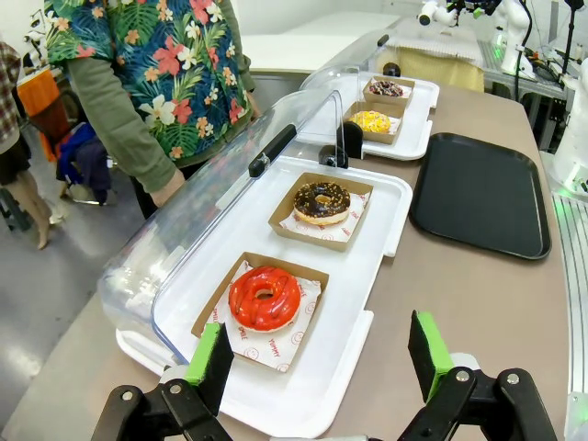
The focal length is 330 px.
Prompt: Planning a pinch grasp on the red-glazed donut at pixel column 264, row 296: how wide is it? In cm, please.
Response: 9.3 cm

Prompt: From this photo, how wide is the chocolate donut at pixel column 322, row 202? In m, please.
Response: 0.091 m

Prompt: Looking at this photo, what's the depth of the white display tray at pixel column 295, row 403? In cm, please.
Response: 34.3 cm

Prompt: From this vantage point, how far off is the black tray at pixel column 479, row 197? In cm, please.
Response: 56.1 cm

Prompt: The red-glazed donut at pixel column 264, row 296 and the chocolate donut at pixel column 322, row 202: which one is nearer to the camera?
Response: The red-glazed donut

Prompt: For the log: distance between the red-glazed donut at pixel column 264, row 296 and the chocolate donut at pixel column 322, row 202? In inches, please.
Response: 7.8 in

